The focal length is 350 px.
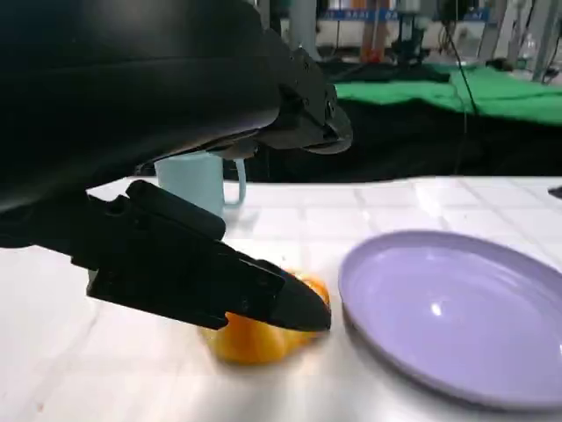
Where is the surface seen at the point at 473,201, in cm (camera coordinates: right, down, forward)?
(27.8, -1.6, 50.8)

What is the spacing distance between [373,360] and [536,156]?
0.778m

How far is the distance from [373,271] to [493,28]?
280.38 inches

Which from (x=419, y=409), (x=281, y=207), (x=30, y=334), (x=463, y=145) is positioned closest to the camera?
(x=419, y=409)

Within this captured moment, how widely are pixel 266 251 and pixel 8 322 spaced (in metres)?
0.236

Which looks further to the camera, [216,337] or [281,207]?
[281,207]

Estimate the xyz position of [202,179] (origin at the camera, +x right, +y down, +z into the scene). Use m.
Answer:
(-0.096, -0.038, 0.398)

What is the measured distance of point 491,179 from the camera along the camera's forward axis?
0.588 metres

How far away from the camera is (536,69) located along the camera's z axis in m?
1.244

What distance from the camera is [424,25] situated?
1.149 meters

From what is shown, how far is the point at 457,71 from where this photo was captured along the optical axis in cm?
115.1

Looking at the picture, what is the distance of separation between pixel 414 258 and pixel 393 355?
0.460 ft

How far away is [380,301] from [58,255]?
13.33 inches

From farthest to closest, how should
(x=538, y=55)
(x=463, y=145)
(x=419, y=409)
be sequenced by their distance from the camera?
1. (x=538, y=55)
2. (x=463, y=145)
3. (x=419, y=409)

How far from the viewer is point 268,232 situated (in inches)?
16.61

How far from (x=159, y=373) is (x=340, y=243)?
0.232 meters

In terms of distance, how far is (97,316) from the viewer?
0.950 feet

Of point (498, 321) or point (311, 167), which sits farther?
point (311, 167)

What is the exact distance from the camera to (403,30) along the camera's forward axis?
1120 millimetres

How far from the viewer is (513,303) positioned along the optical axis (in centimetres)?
29.7

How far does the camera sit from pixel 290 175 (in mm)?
846

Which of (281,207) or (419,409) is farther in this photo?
(281,207)

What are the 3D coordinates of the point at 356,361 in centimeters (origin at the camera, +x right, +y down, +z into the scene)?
(5.2, 10.8, 24.9)
